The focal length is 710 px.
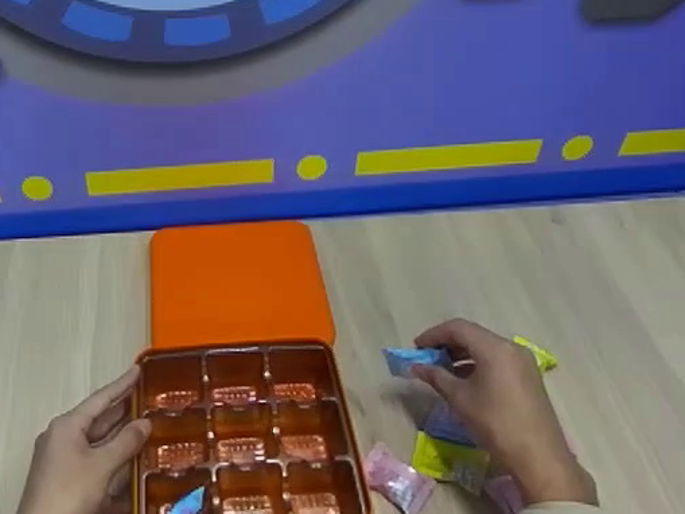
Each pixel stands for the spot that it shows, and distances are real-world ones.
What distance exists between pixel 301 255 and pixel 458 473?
0.914 feet

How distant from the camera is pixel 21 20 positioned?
632 mm

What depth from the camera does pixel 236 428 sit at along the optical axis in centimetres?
64.4

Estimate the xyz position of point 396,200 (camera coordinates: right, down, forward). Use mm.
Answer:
(62, -68, 888)

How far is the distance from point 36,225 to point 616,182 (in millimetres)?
706

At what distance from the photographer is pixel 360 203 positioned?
2.885 feet

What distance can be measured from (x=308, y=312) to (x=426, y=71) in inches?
11.32

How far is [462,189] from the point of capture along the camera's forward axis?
0.904 m

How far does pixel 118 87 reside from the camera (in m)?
0.711

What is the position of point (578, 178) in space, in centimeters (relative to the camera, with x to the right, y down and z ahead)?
(27.8, -9.6, 94.3)

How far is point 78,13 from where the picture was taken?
0.641 metres

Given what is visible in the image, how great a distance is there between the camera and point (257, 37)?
707mm

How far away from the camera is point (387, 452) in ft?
2.133

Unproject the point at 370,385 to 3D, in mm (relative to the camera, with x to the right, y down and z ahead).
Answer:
(24, 124, 712)

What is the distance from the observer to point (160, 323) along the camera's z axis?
0.713 metres
